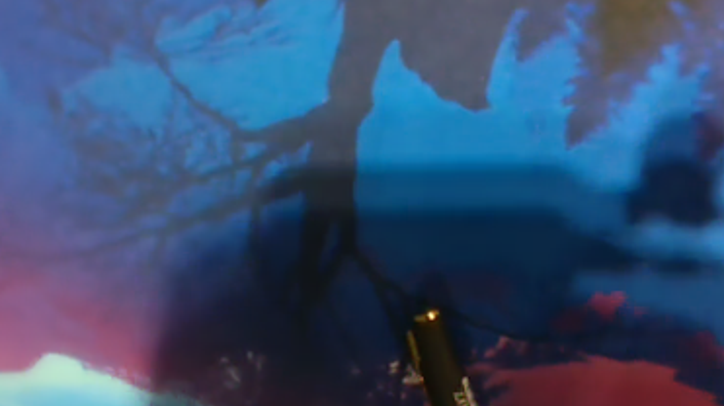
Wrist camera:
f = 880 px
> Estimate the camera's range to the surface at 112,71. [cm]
around 28.0 centimetres
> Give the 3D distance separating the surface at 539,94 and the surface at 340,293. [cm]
around 8.9 centimetres
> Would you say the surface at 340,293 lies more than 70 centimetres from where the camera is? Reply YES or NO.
NO
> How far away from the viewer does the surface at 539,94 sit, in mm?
around 272 millimetres
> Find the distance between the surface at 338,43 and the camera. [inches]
around 10.8 inches
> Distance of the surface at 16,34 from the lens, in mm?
around 280 millimetres
